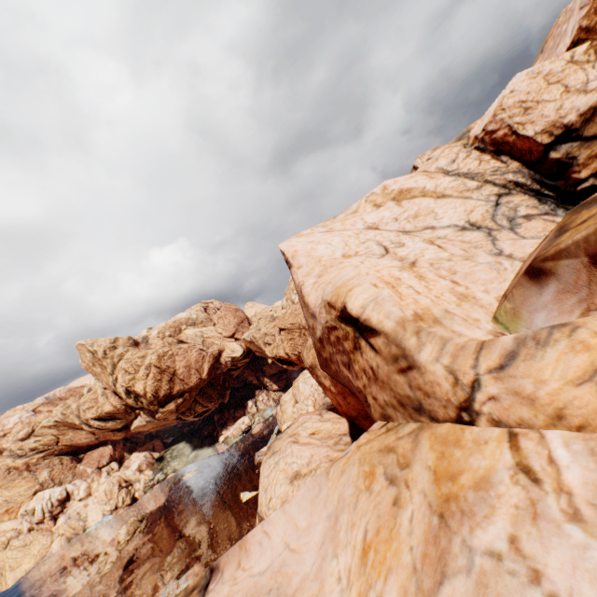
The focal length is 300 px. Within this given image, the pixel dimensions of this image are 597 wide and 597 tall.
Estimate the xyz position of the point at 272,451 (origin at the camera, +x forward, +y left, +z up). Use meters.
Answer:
(23.89, 2.05, -12.28)

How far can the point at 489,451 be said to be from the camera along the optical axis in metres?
5.37

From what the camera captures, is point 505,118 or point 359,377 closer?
point 359,377

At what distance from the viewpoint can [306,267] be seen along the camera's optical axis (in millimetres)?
12320

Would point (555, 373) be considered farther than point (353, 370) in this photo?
No

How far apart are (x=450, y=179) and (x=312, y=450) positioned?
19.3m

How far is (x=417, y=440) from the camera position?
6.76m

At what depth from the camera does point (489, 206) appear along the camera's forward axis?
49.0ft

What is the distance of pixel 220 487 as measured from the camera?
62.1m

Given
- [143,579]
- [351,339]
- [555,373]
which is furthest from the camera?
[143,579]

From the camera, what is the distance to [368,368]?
8.84 m

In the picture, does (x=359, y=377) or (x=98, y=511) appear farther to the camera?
(x=98, y=511)

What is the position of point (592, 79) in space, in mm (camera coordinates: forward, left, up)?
(12992, -12809, 9521)

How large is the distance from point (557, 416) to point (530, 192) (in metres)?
14.6

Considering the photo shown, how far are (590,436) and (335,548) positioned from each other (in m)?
4.98

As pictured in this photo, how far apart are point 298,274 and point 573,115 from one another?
14.0 metres

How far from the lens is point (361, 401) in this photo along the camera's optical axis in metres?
11.7

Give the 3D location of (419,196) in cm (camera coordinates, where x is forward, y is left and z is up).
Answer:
(1620, -656, 554)

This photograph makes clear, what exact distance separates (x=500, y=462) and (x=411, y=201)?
1411 cm

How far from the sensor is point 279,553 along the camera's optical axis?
6.86 meters

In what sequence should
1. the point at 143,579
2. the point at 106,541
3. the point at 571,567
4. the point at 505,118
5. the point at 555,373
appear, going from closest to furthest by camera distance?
the point at 571,567 < the point at 555,373 < the point at 505,118 < the point at 143,579 < the point at 106,541

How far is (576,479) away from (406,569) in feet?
9.31

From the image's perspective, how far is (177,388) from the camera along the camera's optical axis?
7456cm
